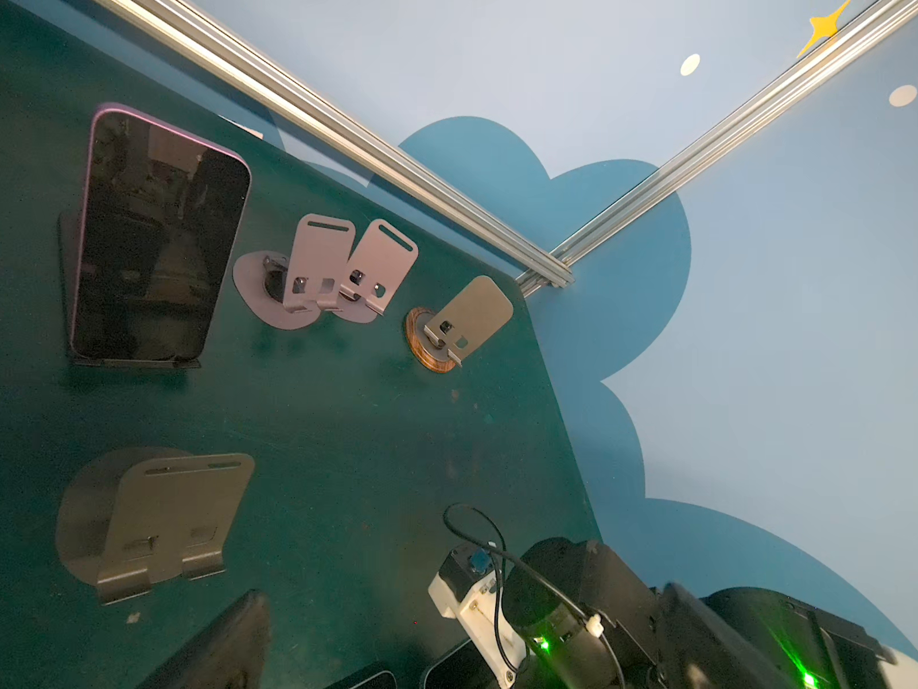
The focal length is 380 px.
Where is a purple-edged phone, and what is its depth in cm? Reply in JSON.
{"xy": [168, 185], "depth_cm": 20.5}
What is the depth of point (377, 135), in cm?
45.6
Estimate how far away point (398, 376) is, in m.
0.458
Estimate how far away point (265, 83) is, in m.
0.372
